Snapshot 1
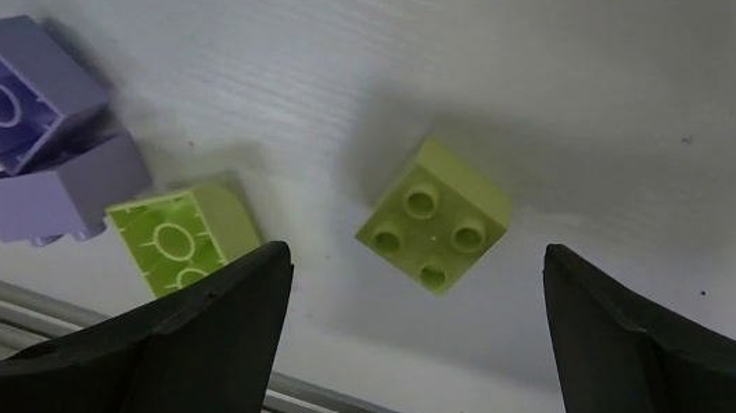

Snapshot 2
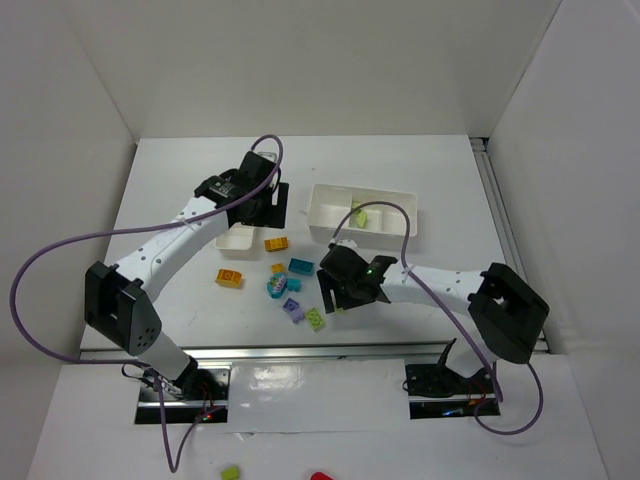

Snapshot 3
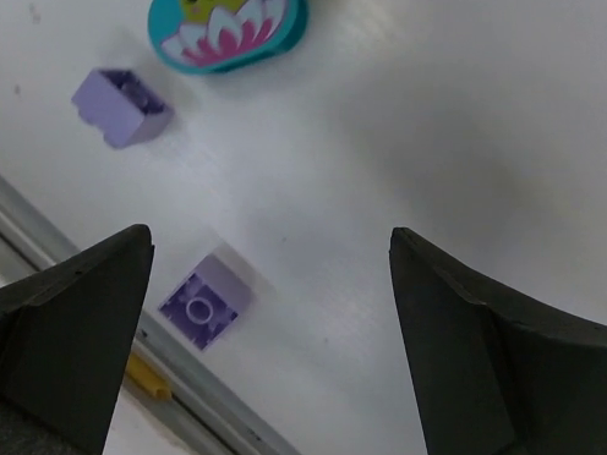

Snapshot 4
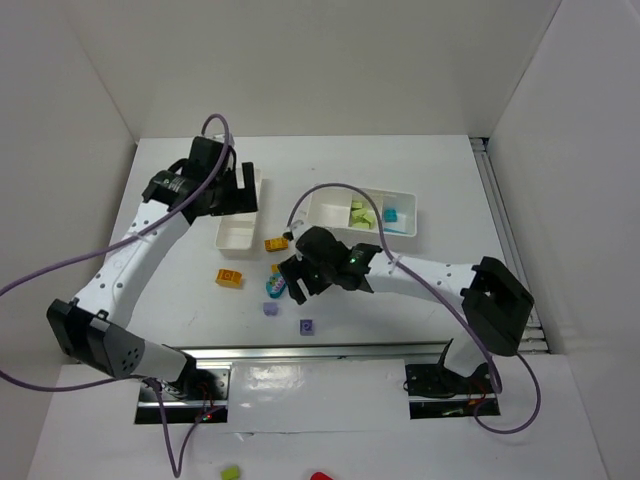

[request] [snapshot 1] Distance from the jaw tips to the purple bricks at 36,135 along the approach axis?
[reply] 2.9cm or so.
